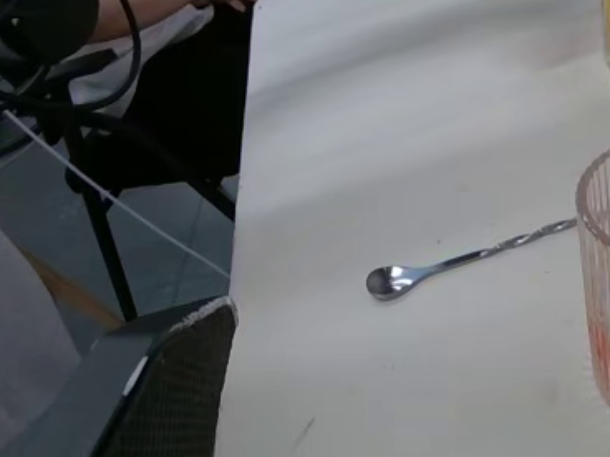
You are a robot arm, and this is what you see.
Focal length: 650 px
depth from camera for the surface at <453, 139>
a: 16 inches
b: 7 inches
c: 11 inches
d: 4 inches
a
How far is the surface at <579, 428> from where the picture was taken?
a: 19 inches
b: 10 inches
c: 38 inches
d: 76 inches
b
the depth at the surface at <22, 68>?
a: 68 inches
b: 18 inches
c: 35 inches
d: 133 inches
b
